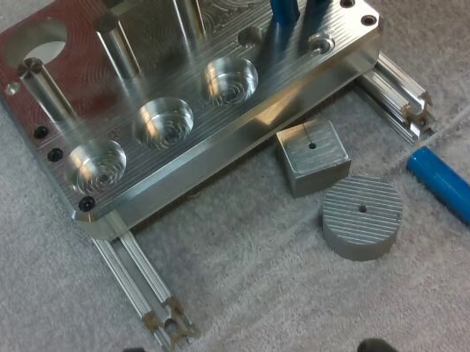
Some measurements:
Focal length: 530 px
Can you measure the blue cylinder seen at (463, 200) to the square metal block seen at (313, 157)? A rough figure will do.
99 mm.
